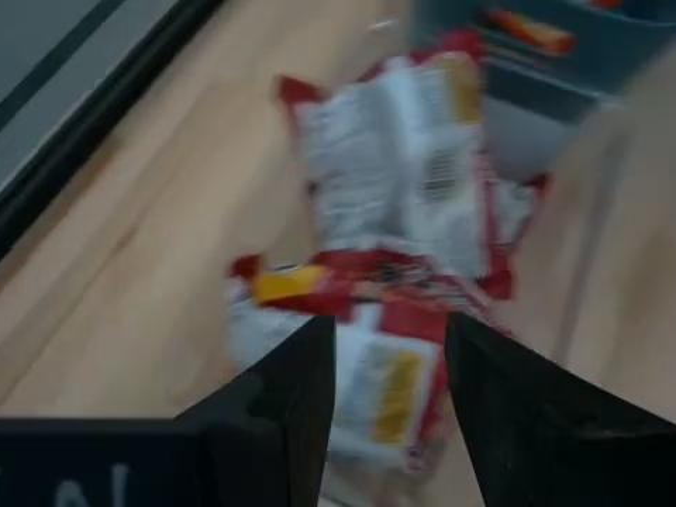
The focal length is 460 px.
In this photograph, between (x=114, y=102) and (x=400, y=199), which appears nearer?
(x=400, y=199)

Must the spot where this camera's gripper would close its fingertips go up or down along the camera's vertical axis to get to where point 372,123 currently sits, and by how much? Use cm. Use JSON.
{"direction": "up", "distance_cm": 7.8}

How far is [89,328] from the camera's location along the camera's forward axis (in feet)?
0.92

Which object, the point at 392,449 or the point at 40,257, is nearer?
the point at 392,449

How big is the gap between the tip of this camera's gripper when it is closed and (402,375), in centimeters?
4.9

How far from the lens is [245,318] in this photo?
0.17m

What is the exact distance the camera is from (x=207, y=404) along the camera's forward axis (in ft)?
0.21

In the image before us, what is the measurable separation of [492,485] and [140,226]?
10.99 inches

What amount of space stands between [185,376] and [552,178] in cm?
27.6

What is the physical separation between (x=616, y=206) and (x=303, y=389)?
316 mm

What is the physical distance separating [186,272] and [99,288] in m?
0.05

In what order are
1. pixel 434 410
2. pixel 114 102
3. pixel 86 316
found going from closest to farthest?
pixel 434 410 < pixel 86 316 < pixel 114 102

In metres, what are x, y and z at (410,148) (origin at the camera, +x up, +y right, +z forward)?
(0.046, 0.032, 0.199)

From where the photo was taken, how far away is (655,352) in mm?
273

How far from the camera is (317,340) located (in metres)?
0.09

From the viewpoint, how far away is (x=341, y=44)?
35.5 centimetres

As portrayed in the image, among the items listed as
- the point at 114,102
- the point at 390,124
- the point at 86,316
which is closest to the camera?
the point at 390,124

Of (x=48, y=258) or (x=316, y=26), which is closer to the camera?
(x=48, y=258)

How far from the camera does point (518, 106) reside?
0.26 metres

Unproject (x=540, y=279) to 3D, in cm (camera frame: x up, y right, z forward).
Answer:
(-1.7, 13.1, 29.0)

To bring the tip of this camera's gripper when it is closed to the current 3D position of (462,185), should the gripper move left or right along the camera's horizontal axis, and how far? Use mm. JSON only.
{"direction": "right", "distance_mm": 47}

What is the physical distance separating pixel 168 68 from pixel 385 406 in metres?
0.31

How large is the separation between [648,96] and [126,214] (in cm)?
39.4

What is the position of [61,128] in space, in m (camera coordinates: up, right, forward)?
(0.085, -0.189, 0.318)

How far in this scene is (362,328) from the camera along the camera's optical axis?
160 mm

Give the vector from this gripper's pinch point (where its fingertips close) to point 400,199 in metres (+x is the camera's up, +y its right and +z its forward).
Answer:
(0.045, 0.015, 0.102)

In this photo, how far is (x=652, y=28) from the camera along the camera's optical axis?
23.2cm
